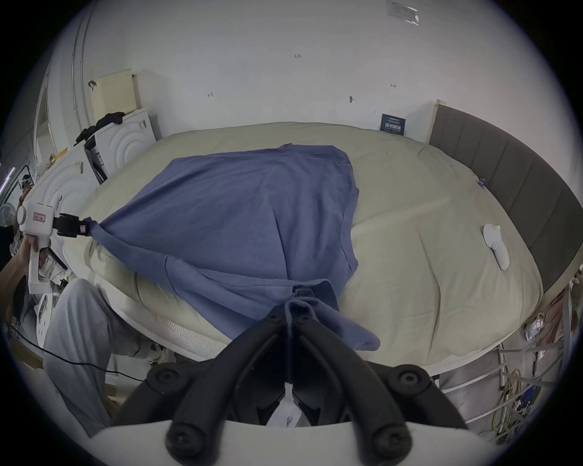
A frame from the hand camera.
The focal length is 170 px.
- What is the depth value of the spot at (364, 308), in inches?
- 7.6 inches or so.
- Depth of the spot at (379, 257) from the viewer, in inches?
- It's roughly 9.6 inches from the lens.
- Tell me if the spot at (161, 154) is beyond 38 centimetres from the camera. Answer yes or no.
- Yes.
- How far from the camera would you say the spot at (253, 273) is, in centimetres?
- I'd say 22.4 centimetres.
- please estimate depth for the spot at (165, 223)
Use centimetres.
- About 29.4 centimetres from the camera.
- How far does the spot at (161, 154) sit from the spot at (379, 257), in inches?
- About 41.1 inches apart.
